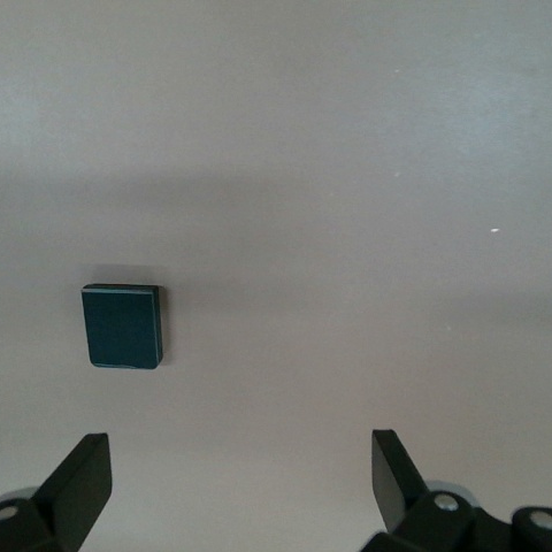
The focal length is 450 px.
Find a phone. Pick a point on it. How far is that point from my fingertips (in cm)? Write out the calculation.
Where the fingertips would meet: at (241, 439), depth ≈ 16.4 cm
Phone: at (122, 324), depth ≈ 42.6 cm
Ahead = object depth − fingertip depth = 42.6 − 16.4 = 26.2 cm
Right of the fingertips ≈ -13.1 cm
Down from the fingertips ≈ -1.5 cm
Distance = √(ahead² + right² + down²) = √(26.2² + (-13.1)² + (-1.5)²) = 29.3 cm
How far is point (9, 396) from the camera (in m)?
0.485
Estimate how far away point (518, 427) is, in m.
0.437
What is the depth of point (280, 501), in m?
0.490
